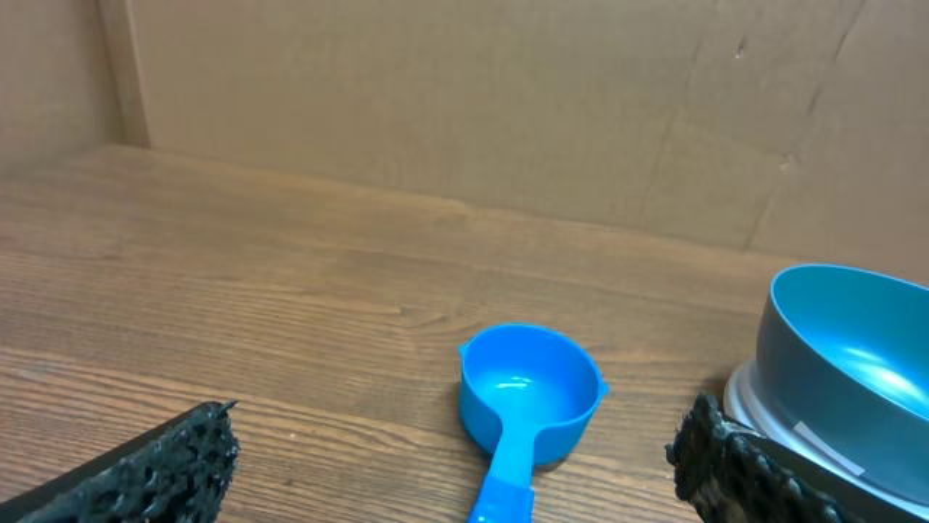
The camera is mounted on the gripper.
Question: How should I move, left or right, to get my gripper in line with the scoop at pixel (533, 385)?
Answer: Right

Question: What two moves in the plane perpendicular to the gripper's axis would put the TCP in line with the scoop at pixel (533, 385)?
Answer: 4.7 cm right / 15.1 cm down

